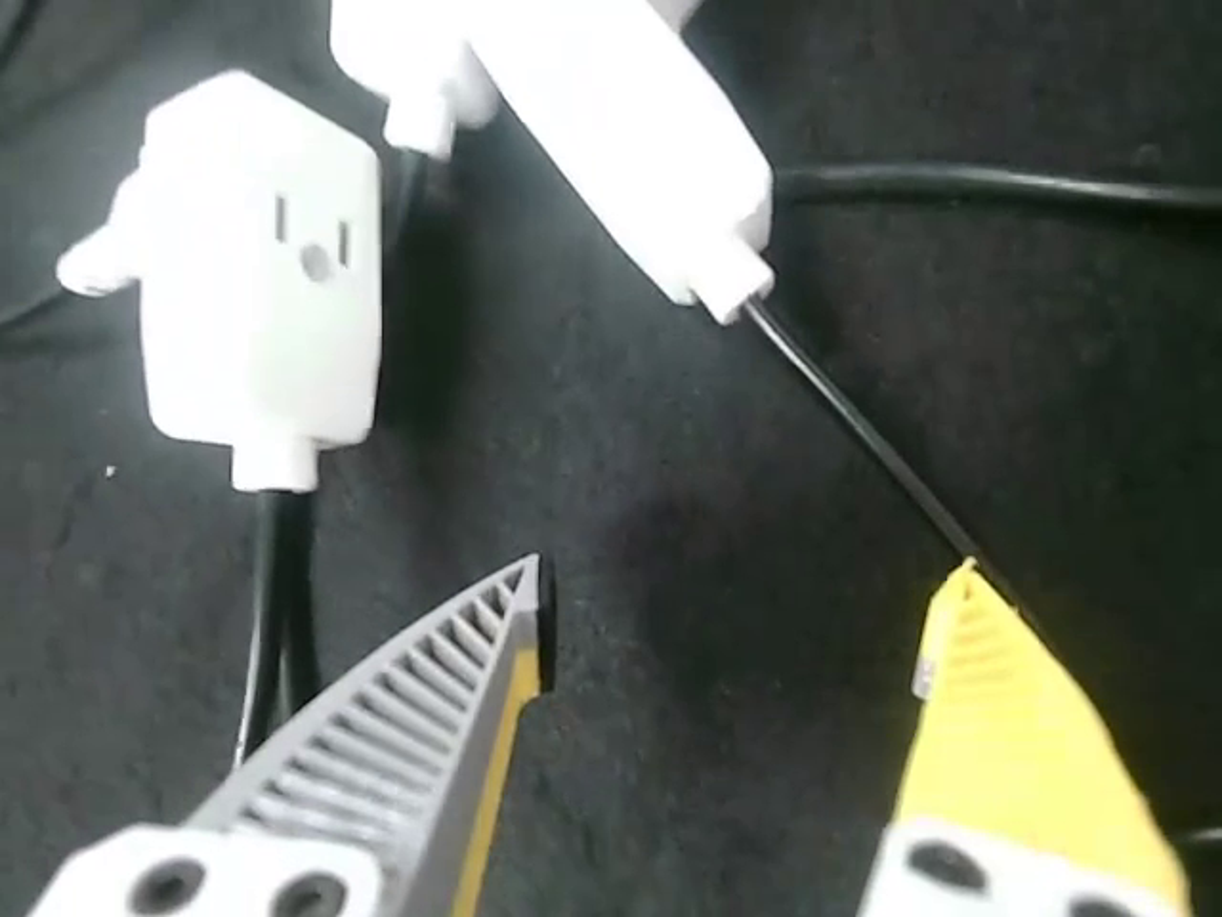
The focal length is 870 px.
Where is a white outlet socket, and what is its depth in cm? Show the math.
Location: (258, 287)
Opposite edges: (162, 430), (346, 130)
Size in the image = √((346 − 162)² + (430 − 130)²) = 352 px
True size ≈ 5.2 cm
Depth = focal length × true size ÷ size in the image = 870 × 5.2 ÷ 352 = 12.9 cm
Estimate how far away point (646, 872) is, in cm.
13.3
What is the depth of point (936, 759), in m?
0.088
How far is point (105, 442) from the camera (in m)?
0.167
